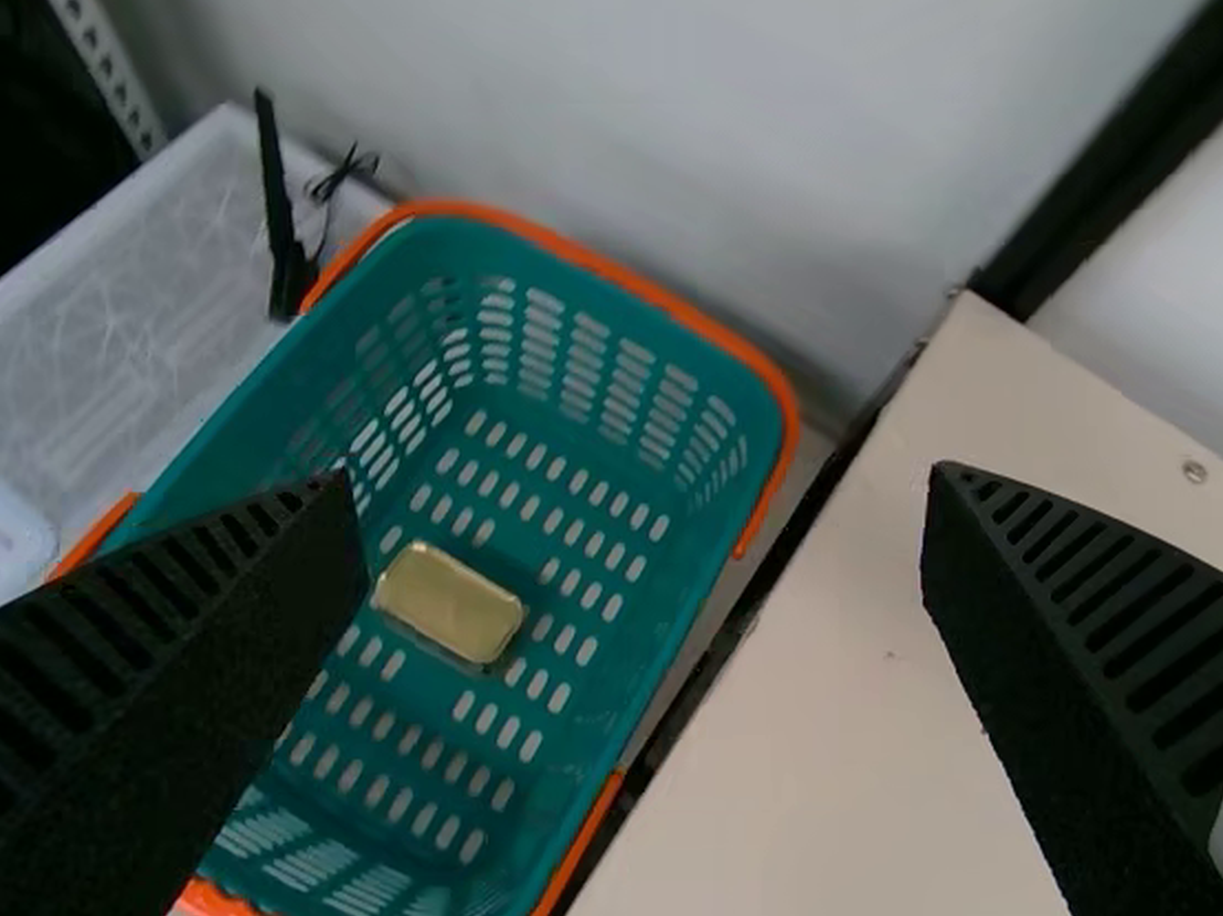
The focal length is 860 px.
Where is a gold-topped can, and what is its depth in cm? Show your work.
Position in the image: (449, 605)
Edge pixels: (390, 568), (510, 642)
Apparent size = √((510 − 390)² + (642 − 568)²) = 141 px
Physical size ≈ 9.4 cm
Distance = focal length × physical size ÷ apparent size = 860 × 9.4 ÷ 141 = 57.3 cm
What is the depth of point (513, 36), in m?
0.620
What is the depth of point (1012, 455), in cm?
47.8
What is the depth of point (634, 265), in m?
0.756
